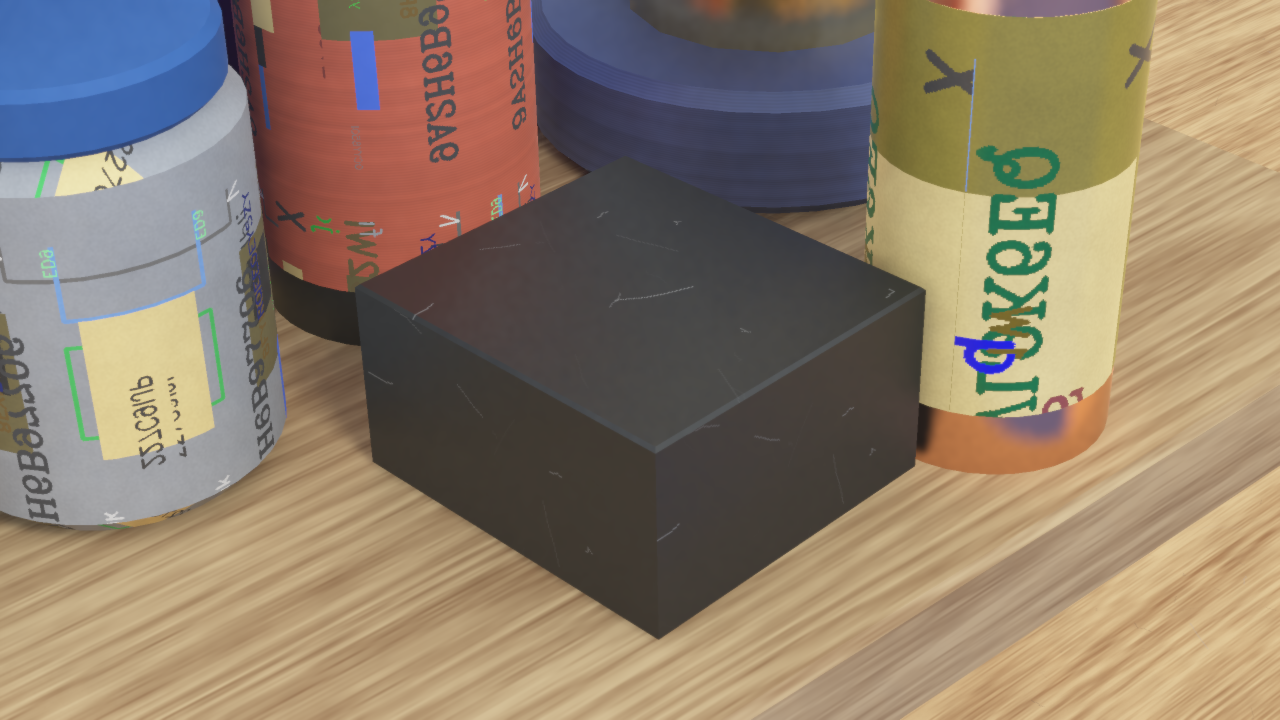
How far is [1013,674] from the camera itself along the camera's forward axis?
1444mm

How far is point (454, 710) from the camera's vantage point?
412 millimetres

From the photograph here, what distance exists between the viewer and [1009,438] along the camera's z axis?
467mm

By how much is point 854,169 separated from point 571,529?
0.553 ft

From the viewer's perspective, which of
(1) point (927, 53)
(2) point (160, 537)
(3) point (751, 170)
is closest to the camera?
(1) point (927, 53)

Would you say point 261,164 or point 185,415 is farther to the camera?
point 261,164

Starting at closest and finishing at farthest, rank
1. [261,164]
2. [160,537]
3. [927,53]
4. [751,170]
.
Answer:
[927,53] → [160,537] → [261,164] → [751,170]

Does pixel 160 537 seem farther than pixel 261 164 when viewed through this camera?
No

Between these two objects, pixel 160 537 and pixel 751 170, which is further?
pixel 751 170

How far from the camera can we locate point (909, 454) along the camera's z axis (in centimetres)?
47.0

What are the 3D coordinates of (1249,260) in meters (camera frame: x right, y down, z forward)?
(0.152, -0.025, 0.547)

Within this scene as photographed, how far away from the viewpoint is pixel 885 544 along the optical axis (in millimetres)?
452

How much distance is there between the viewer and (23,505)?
453 mm

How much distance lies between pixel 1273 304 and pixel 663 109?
158 mm

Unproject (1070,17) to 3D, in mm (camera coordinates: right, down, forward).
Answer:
(82, -65, 415)

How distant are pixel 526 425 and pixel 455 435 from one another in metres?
0.03

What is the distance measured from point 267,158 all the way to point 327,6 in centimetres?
4.9

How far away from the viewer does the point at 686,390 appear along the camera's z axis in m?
0.42

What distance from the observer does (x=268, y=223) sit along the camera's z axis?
51.9cm

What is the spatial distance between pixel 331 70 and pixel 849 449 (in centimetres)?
14.1

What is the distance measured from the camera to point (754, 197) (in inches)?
22.23

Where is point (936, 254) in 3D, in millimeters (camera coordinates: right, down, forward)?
(61, -22, 448)

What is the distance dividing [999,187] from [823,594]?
8.8 cm
